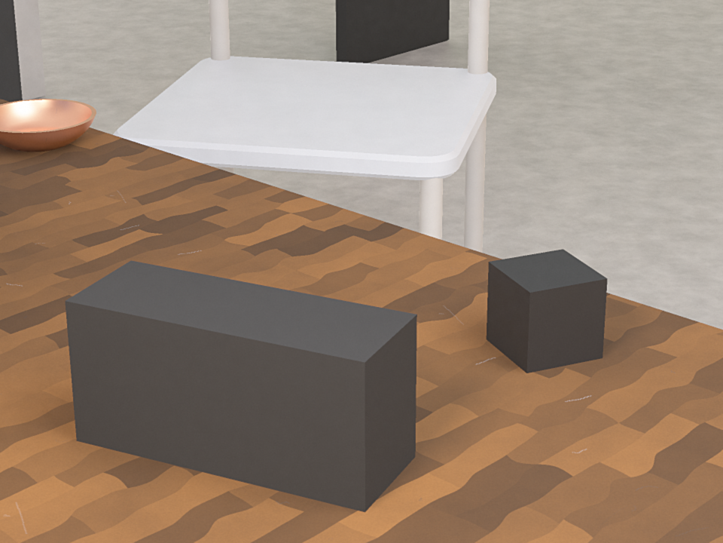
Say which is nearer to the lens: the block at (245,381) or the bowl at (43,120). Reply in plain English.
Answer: I'd say the block.
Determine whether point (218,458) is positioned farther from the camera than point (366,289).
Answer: nope
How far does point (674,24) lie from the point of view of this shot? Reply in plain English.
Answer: It's 4423 millimetres away.
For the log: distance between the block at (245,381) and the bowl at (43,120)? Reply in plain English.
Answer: It's about 502 millimetres.
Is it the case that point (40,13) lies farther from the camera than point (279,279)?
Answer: yep
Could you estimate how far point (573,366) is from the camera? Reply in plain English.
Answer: Point (573,366) sits about 714 millimetres away.
